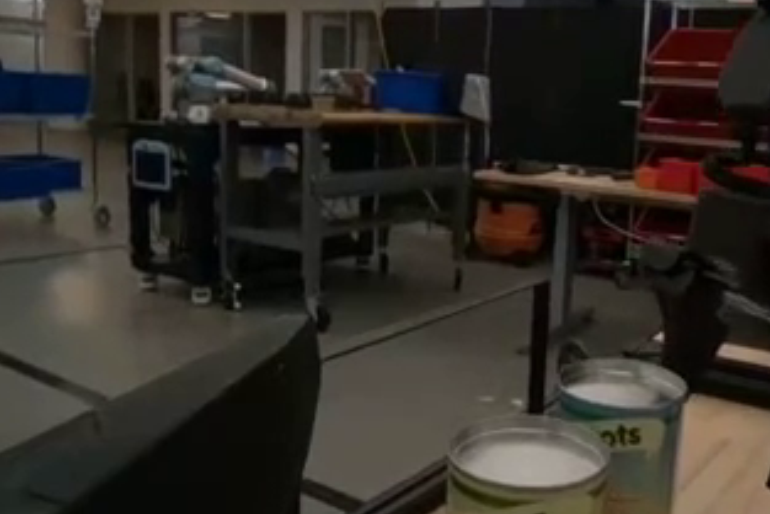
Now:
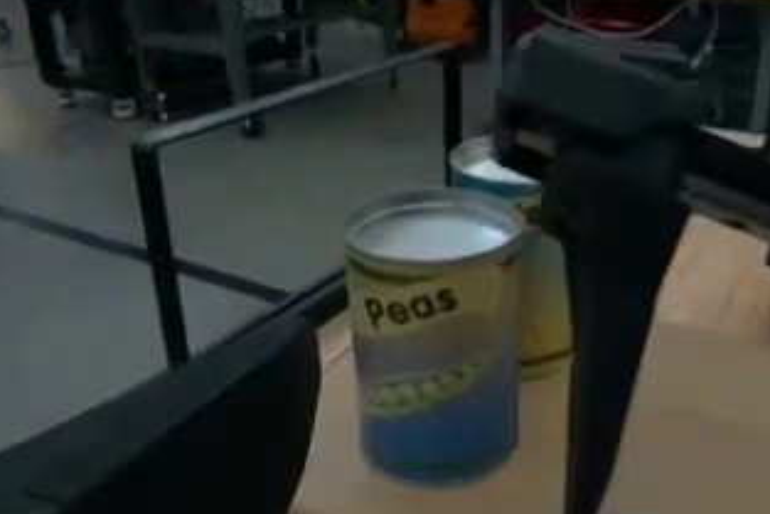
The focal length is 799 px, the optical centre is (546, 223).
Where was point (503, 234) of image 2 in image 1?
[593, 464]
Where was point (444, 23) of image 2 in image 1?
[509, 229]
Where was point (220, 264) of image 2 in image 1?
hidden
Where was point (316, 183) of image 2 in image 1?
[374, 378]
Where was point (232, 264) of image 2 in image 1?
hidden
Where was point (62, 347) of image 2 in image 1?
out of view
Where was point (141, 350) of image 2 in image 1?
out of view
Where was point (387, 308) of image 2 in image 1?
out of view
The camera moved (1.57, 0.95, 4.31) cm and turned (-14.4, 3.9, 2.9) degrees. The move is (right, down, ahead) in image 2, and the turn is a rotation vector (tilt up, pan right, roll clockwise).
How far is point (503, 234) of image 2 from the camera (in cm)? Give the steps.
In image 1: (593, 464)
Lens distortion: small
Without the rotation = (593, 464) rotated by (14.4, -3.9, -2.9) degrees = (544, 255)
Parallax in x = 544 - 503 = 41 px
Pixels from centre = 544 - 546 = -2 px
Depth = (focal length * move right - pixels from centre * move ahead) / parallax = (799 * 1.57 - (-2) * 4.31) / 41 = (1254.43 - (-8.62)) / 41 = 1263.05 / 41 = 30.8 cm
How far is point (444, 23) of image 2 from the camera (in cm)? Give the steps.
In image 1: (509, 229)
Lens distortion: small
Without the rotation = (509, 229) rotated by (14.4, -3.9, -2.9) degrees = (447, 27)
Parallax in y = 27 - 23 = 4 px, too small to triangulate
Estimated depth ~ 394.5 cm
